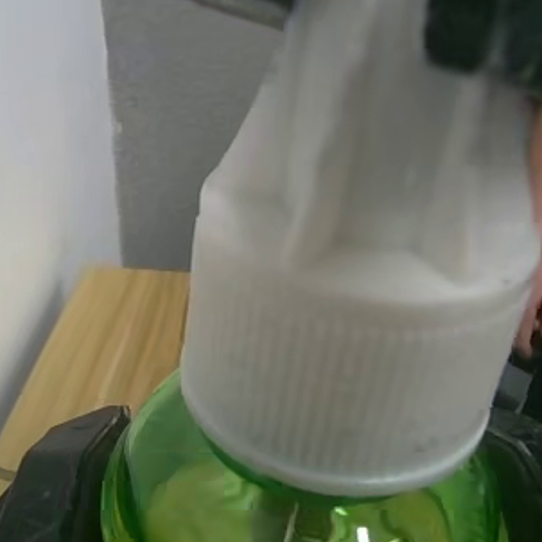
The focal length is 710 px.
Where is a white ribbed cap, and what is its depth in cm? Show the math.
Location: (365, 250)
Endpoints: (221, 163), (533, 265)
Size in the image = sqrt((533 - 221)**2 + (265 - 163)**2) = 328 px
Physical size ~ 2.6 cm
Depth = focal length * physical size / size in the image = 710 * 2.6 / 328 = 5.6 cm
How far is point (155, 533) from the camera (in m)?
0.067
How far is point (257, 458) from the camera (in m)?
0.060
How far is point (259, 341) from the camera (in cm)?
5.6
